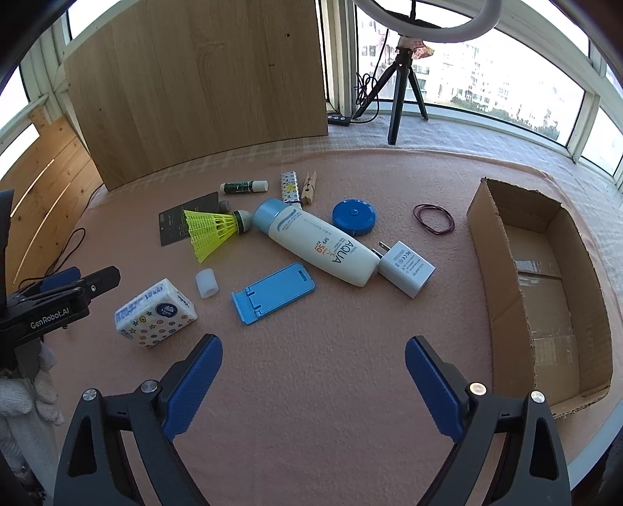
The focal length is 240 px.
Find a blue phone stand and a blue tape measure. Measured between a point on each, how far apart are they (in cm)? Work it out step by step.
Blue phone stand: pixel (272, 292), depth ≈ 23.1 cm
Blue tape measure: pixel (354, 216), depth ≈ 26.1 cm
Difference in the image plane ≈ 11.8 cm
Depth difference = 26.1 − 23.1 = 3.0 cm
Straight-line distance = √(difference in the image plane² + depth difference²) = √(11.8² + 3.0²) = 12.2 cm
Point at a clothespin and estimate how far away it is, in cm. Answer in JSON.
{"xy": [309, 188], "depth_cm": 29.6}
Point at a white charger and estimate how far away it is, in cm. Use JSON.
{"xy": [407, 268], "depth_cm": 20.9}
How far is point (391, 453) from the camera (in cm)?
14.7
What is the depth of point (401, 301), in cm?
21.7
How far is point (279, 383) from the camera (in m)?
0.188
